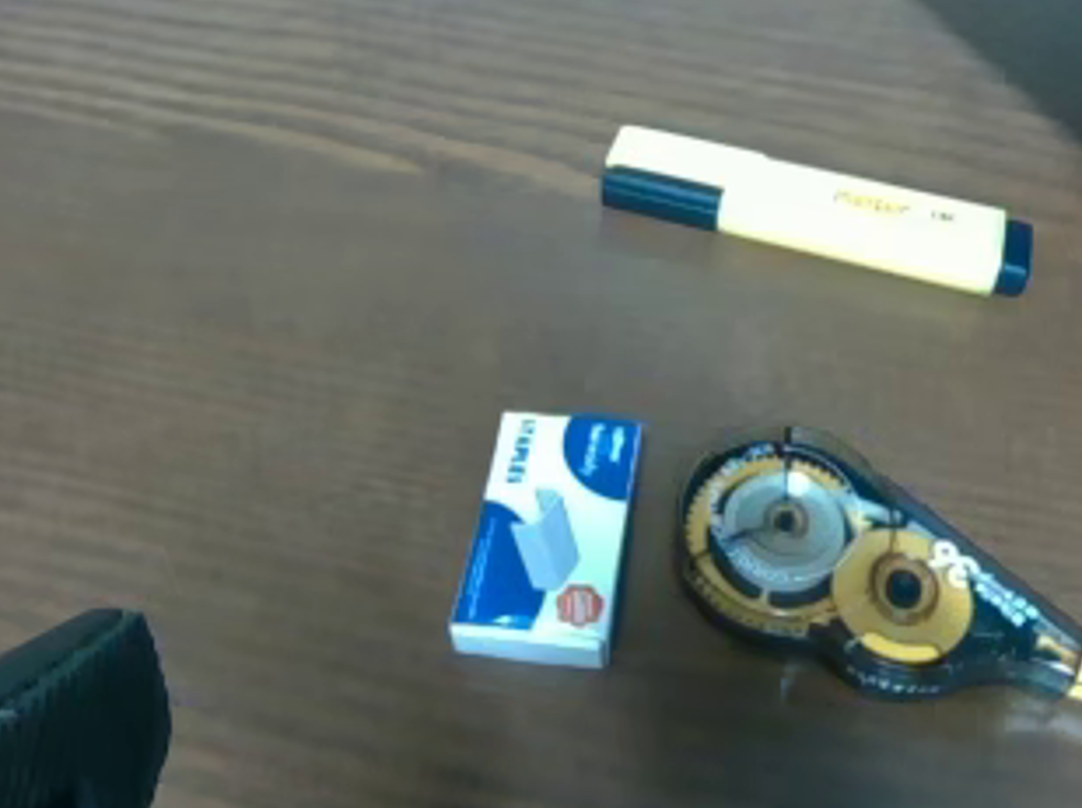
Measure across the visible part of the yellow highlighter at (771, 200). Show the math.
Real size ≈ 11.7 cm
Edges: (603, 162), (1029, 260)
Size in pixels = √((1029 − 603)² + (260 − 162)²) = 437 px
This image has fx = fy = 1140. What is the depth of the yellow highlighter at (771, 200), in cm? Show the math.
Depth = focal length × real size ÷ size in pixels = 1140 × 11.7 ÷ 437 = 30.5 cm
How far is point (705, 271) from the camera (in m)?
0.304
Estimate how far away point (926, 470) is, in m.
0.265
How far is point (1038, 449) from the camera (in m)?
0.271
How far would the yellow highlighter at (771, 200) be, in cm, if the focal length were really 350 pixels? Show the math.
Depth = focal length × real size ÷ size in pixels = 350 × 11.7 ÷ 437 = 9.4 cm
